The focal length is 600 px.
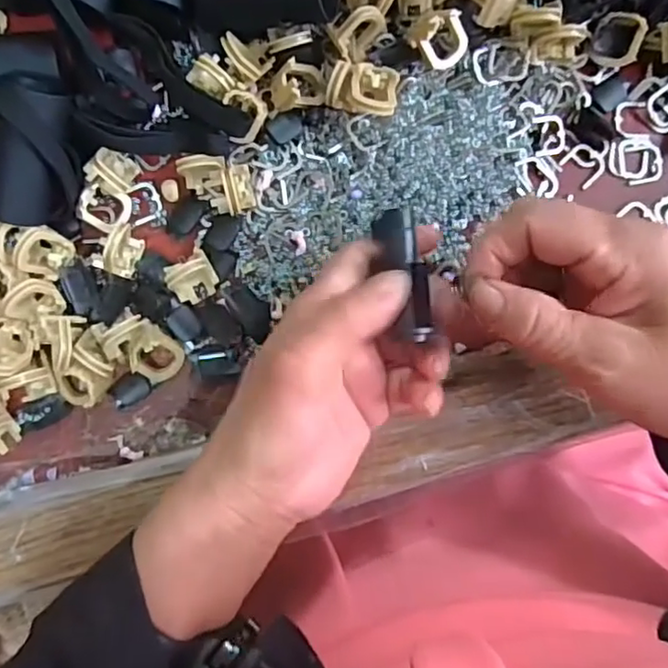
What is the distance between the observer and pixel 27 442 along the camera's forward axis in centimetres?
28.5

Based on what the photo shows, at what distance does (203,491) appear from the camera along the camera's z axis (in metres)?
0.217

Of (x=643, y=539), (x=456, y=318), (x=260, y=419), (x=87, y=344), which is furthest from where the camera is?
(x=643, y=539)

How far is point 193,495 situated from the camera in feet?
0.716

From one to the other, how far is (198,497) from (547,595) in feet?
0.515

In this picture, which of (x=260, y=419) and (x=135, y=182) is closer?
(x=260, y=419)

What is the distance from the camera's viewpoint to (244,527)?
0.221 m

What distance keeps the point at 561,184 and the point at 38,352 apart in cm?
26.4

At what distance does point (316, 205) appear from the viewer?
0.286 metres

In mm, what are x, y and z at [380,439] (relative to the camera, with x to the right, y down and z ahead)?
(20, 47, 285)

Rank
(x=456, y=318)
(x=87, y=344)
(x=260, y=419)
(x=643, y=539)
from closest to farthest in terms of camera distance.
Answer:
1. (x=260, y=419)
2. (x=456, y=318)
3. (x=87, y=344)
4. (x=643, y=539)

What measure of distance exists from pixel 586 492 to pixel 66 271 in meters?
0.306

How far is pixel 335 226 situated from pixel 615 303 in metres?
0.127

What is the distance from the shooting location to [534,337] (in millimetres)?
215

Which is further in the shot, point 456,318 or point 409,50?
point 409,50

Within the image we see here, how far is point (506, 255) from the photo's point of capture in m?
0.222

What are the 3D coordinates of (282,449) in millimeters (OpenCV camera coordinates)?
(-18, 38, 207)

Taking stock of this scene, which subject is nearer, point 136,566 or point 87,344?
point 136,566

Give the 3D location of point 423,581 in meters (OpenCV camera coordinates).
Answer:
(0.039, 0.109, 0.290)

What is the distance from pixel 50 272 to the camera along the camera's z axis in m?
0.274

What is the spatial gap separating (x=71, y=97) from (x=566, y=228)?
0.736 feet

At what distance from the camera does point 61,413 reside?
284 millimetres

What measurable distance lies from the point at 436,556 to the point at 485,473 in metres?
0.063
